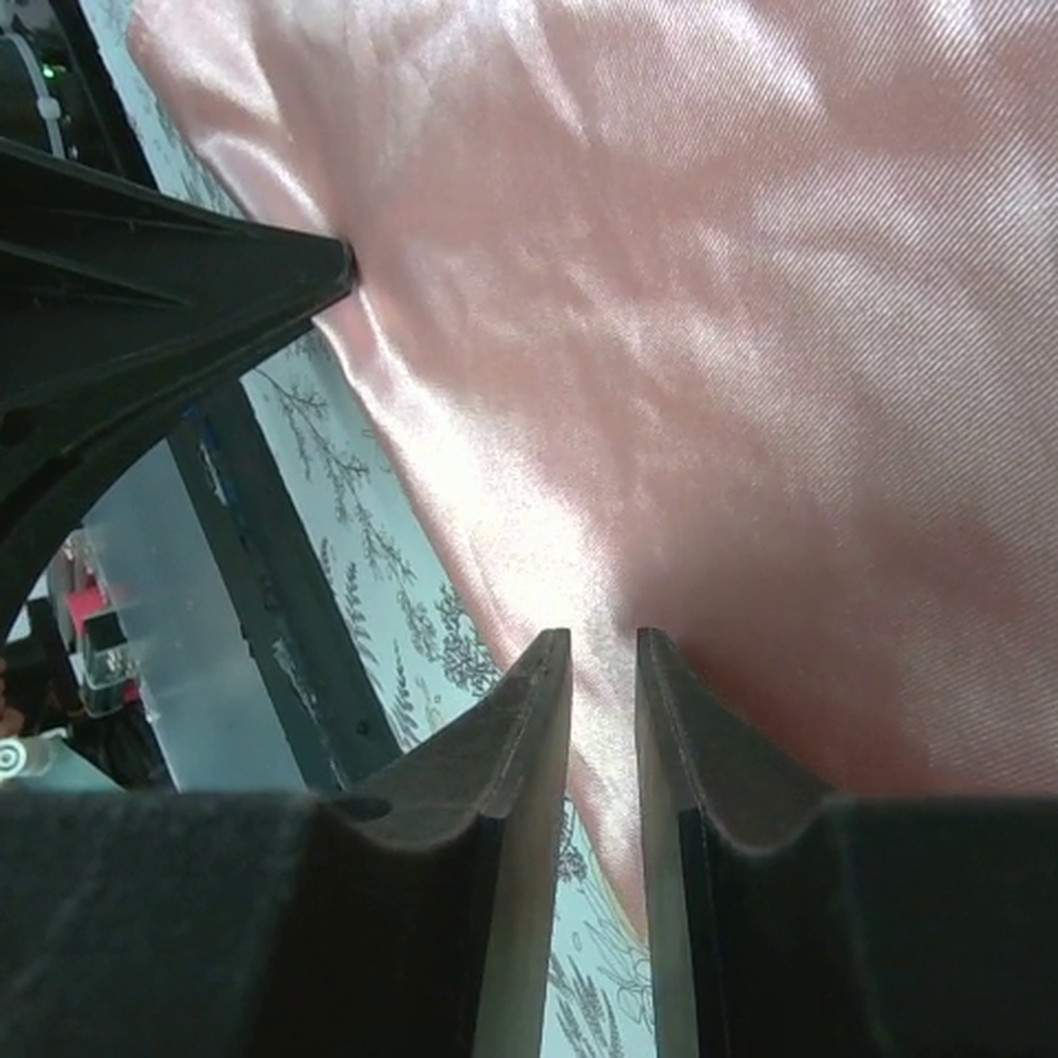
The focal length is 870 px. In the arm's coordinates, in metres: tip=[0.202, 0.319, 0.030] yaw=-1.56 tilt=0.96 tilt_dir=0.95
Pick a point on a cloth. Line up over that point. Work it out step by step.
Cloth: pixel (851, 342)
Going straight down, the gripper lands at: (656, 627)
Offset right in the picture ≈ 0.038 m
Offset up in the picture ≈ 0.056 m
Picture right, in the arm's axes = (cos(yaw), sin(yaw)) = (cos(-1.56), sin(-1.56)) = (0.011, -1.000)
Picture up, in the arm's axes = (-sin(yaw), cos(yaw)) = (1.000, 0.011)
Move = offset right × picture right + offset up × picture up = 0.038 × (0.011, -1.000) + 0.056 × (1.000, 0.011) = (0.056, -0.037) m
Target = tip + move = (0.202, 0.319) + (0.056, -0.037) = (0.258, 0.282) m
Distance to move = √(0.056² + (-0.037)²) = 0.067 m
Lined up before the move (within 0.02 m)? 0.067 ≥ 0.02, so no
